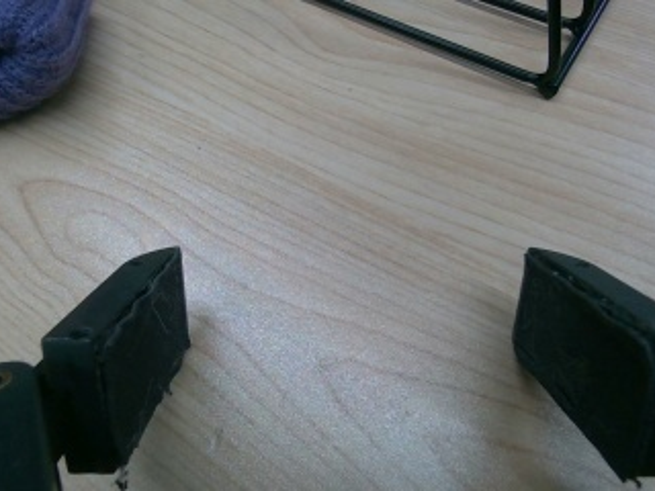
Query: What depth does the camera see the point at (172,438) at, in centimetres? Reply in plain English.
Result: In this image, the depth of the point at (172,438) is roughly 9.3 centimetres.
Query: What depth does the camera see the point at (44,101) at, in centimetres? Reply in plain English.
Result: In this image, the depth of the point at (44,101) is roughly 13.9 centimetres.
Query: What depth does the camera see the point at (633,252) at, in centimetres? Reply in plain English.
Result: In this image, the depth of the point at (633,252) is roughly 11.7 centimetres.
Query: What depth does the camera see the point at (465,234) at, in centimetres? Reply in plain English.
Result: In this image, the depth of the point at (465,234) is roughly 11.8 centimetres.
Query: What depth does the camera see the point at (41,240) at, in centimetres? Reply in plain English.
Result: In this image, the depth of the point at (41,240) is roughly 11.5 centimetres.
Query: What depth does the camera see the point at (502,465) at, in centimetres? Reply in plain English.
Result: In this image, the depth of the point at (502,465) is roughly 9.2 centimetres.
